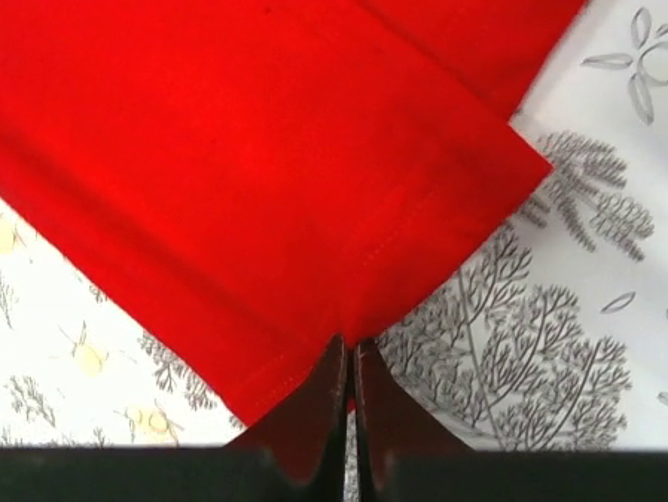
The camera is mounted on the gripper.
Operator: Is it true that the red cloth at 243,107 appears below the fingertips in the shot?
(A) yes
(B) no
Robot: B
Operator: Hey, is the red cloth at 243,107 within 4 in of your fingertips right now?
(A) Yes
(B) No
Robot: A
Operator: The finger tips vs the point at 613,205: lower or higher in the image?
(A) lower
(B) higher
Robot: A
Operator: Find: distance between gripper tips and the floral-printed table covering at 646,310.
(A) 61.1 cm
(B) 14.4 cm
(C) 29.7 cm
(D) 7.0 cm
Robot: D
